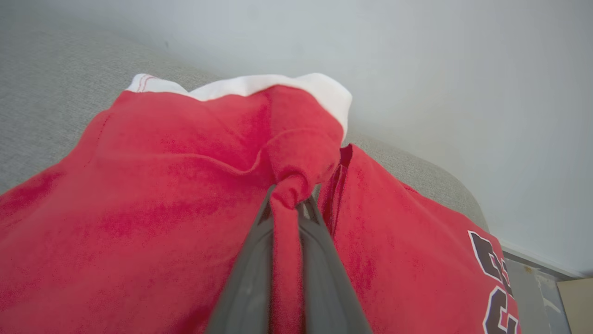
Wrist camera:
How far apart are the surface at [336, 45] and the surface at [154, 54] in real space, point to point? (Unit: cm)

about 22.9 centimetres

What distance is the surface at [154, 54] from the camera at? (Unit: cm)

about 22.7 centimetres

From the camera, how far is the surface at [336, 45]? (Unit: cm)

about 32.0 centimetres

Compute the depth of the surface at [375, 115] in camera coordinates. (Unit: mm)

about 393 millimetres

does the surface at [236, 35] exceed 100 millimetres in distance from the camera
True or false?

true

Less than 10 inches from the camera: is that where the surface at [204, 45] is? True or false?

false

